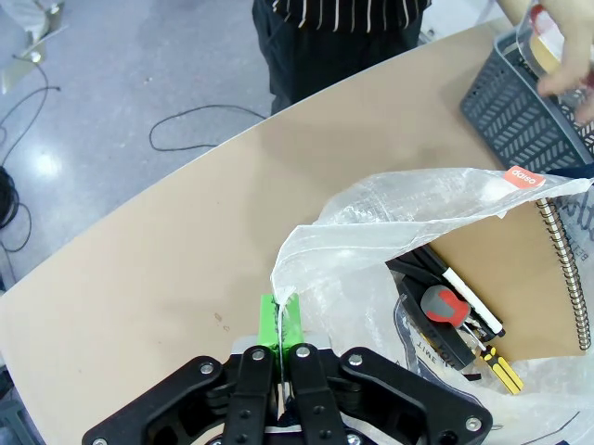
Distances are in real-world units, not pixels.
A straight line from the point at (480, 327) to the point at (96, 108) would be 1.78m long.
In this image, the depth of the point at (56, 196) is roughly 1.28m.
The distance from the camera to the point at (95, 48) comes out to 1.44m.
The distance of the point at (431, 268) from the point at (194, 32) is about 1.75m.
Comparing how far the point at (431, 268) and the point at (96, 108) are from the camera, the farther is the point at (96, 108).
